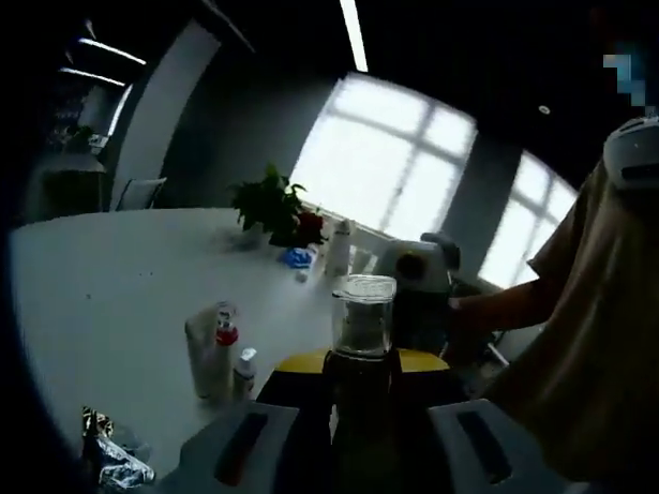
| distance from camera to the point at 369,175 | 8ft |
| the point at 349,98 distance to camera | 7ft |
| measured depth of the point at 372,135 | 7ft |
| depth of the point at 321,345 | 2ft |
